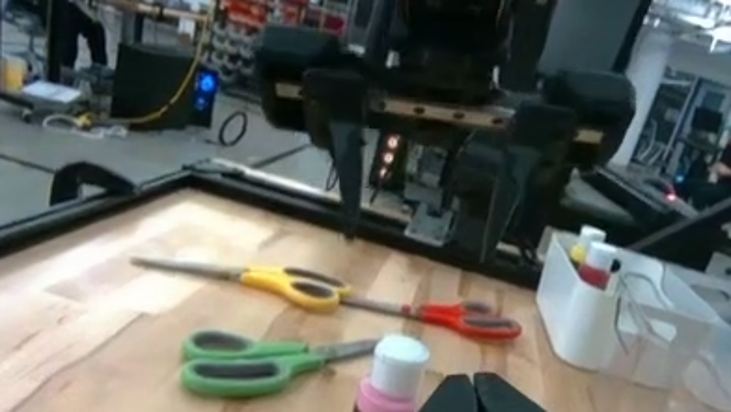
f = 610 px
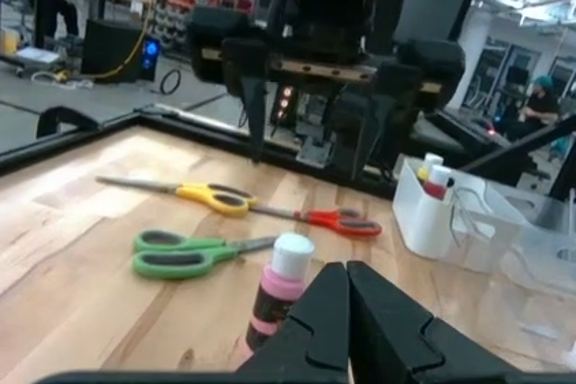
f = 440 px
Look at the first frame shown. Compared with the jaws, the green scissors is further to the left in the image.
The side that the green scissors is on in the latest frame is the left.
